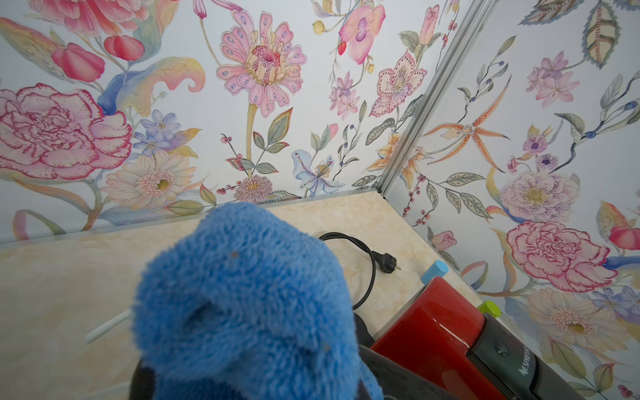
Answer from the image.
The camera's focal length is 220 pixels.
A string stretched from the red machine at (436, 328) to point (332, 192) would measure fifty centimetres.
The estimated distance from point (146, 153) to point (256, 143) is eighteen centimetres.
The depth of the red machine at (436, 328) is twenty-two centimetres.
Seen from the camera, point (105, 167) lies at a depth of thirty-five centimetres.
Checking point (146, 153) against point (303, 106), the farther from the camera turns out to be point (303, 106).
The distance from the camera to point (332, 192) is sixty-nine centimetres.
